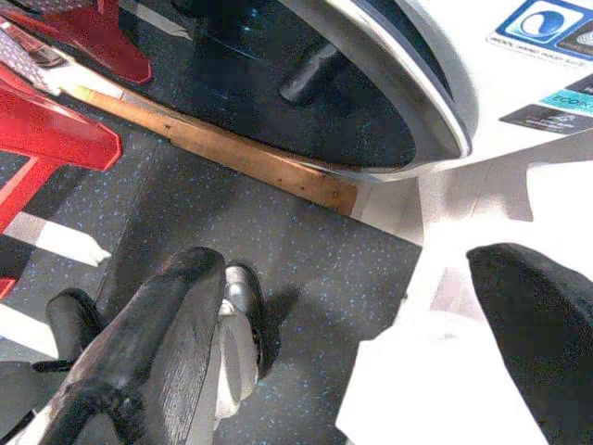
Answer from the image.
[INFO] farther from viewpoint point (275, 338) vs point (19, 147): point (275, 338)
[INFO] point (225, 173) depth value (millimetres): 637
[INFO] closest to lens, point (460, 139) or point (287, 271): point (460, 139)
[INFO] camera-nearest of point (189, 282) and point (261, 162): point (189, 282)
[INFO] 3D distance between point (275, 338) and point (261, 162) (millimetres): 313
